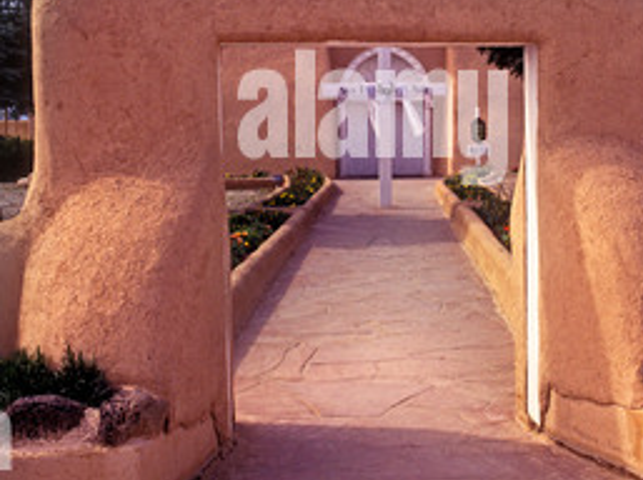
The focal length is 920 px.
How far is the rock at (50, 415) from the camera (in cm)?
419.5
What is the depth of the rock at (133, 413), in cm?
418.0
